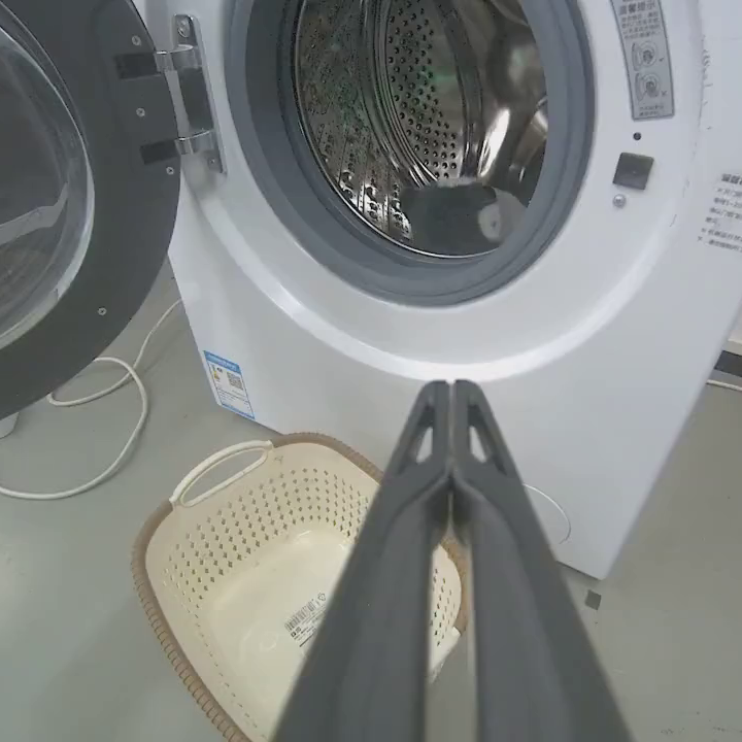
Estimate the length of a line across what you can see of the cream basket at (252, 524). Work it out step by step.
True size ≈ 25.5 cm
Opposite edges: (184, 684), (291, 435)
Size in the image = √((291 − 184)² + (684 − 435)²) = 271 px
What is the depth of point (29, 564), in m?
0.61
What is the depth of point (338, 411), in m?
0.64
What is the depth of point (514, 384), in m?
0.47
